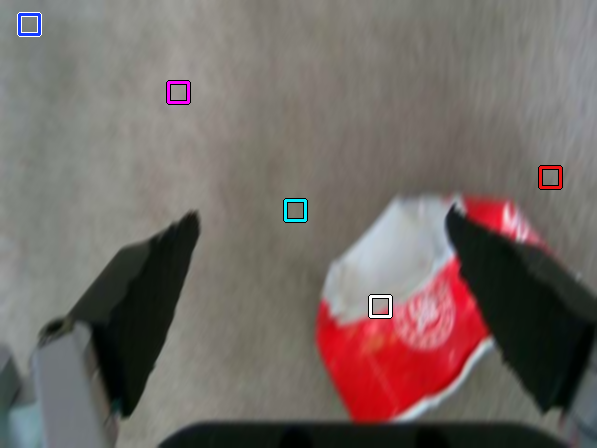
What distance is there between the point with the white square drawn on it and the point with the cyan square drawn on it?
roughly 0.100 m
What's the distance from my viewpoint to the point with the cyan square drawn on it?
The point with the cyan square drawn on it sits about 0.274 m away.
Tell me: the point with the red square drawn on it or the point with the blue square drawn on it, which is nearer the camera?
Going with the point with the red square drawn on it.
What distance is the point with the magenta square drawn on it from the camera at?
Maybe 0.315 m.
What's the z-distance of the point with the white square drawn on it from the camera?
It's roughly 0.213 m from the lens.
